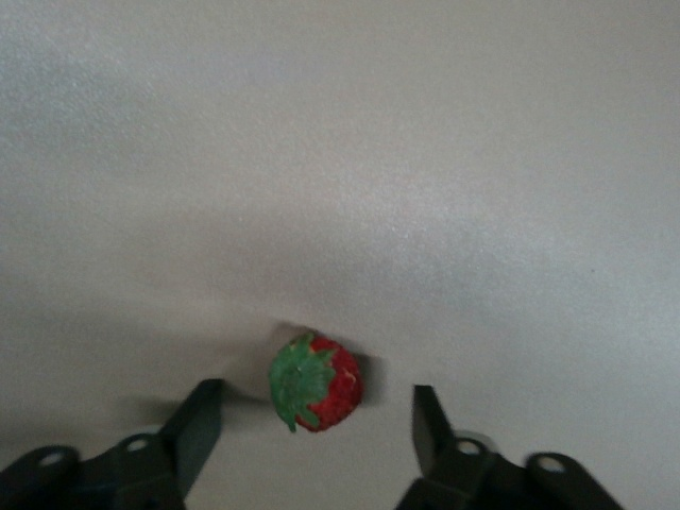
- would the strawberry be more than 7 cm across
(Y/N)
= N.
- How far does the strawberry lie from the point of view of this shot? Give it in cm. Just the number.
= 14.0
